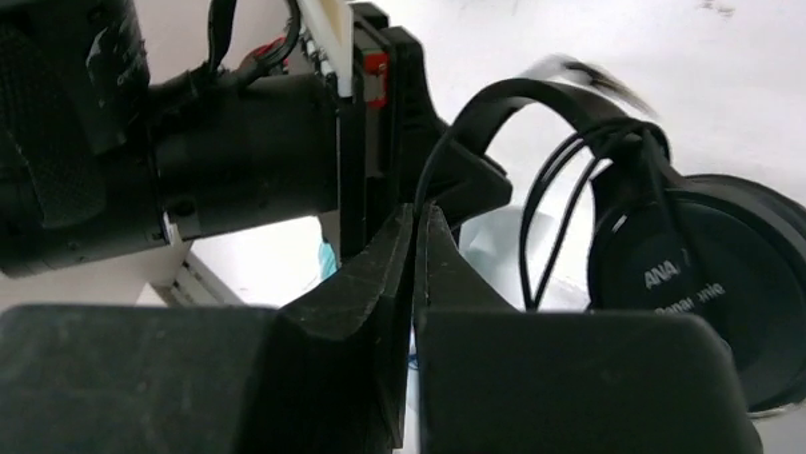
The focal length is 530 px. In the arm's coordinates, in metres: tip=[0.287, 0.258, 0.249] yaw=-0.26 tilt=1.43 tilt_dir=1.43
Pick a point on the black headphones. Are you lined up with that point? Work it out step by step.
Black headphones: pixel (667, 275)
Where the gripper would land, going straight down: (676, 337)
Offset right in the image ≈ 0.050 m
Offset up in the image ≈ -0.014 m (as if seen from straight overhead; perspective puts the point's pixel above the landing spot)
Image right, in the arm's axes = (cos(yaw), sin(yaw)) = (cos(-0.26), sin(-0.26)) = (0.966, -0.257)
Image up, in the arm's axes = (-sin(yaw), cos(yaw)) = (0.257, 0.966)
Move = offset right * image right + offset up * image up = 0.050 * (0.966, -0.257) + (-0.014) * (0.257, 0.966) = (0.045, -0.026) m
Target = tip + move = (0.287, 0.258) + (0.045, -0.026) = (0.332, 0.232) m
Distance to move = sqrt(0.045^2 + (-0.026)^2) = 0.052 m
Lined up (within 0.02 m)? 0.052 >= 0.02, so no
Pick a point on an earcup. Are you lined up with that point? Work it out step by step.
Earcup: pixel (759, 250)
Where the gripper would land, going straight down: (676, 337)
Offset right in the image ≈ 0.075 m
Offset up in the image ≈ -0.013 m (as if seen from straight overhead; perspective puts the point's pixel above the landing spot)
Image right, in the arm's axes = (cos(yaw), sin(yaw)) = (cos(-0.26), sin(-0.26)) = (0.966, -0.257)
Image up, in the arm's axes = (-sin(yaw), cos(yaw)) = (0.257, 0.966)
Move = offset right * image right + offset up * image up = 0.075 * (0.966, -0.257) + (-0.013) * (0.257, 0.966) = (0.069, -0.032) m
Target = tip + move = (0.287, 0.258) + (0.069, -0.032) = (0.356, 0.226) m
Distance to move = sqrt(0.069^2 + (-0.032)^2) = 0.076 m
Lined up (within 0.02 m)? 0.076 >= 0.02, so no
